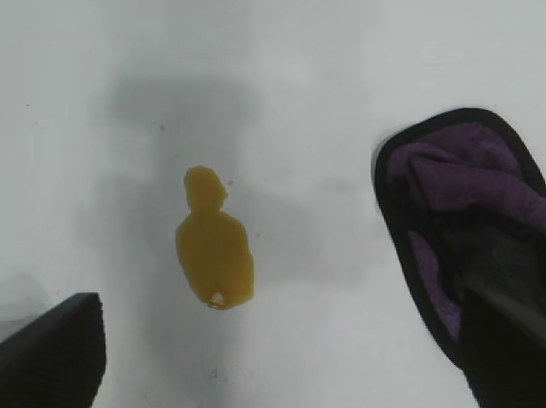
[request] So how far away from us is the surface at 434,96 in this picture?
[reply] Roughly 26.8 cm.
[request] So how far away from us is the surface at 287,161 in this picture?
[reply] Roughly 28.6 cm.
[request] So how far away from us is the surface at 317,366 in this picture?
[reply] Roughly 26.8 cm.
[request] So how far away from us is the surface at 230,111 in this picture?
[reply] Roughly 30.0 cm.
